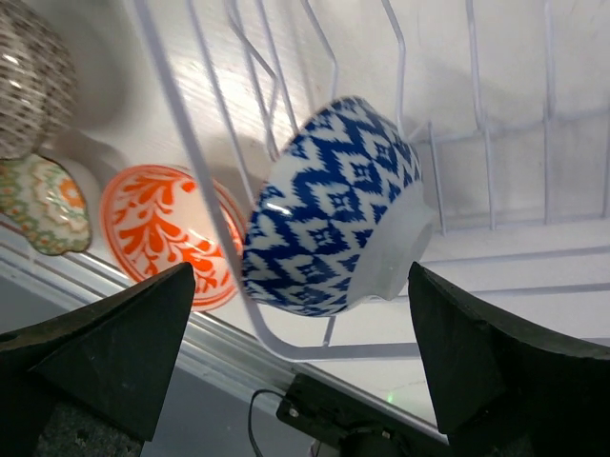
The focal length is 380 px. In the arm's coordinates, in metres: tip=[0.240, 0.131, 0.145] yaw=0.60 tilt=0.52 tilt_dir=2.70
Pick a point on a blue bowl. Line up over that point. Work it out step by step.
Blue bowl: at (334, 209)
Going straight down, the gripper lands at: (301, 269)
Offset right in the picture: about 0.012 m
Offset up in the picture: about 0.025 m
Picture right, in the arm's axes = (cos(yaw), sin(yaw)) = (cos(0.60), sin(0.60)) = (0.825, 0.565)
Picture up, in the arm's axes = (-sin(yaw), cos(yaw)) = (-0.565, 0.825)
Move = offset right * picture right + offset up * picture up = 0.012 * (0.825, 0.565) + 0.025 * (-0.565, 0.825) = (-0.004, 0.027) m
Goal = tip + move = (0.240, 0.131) + (-0.004, 0.027) = (0.236, 0.158) m
Distance to move = sqrt((-0.004)^2 + 0.027^2) = 0.027 m
Already lined up (within 0.02 m)? 0.027 >= 0.02, so no
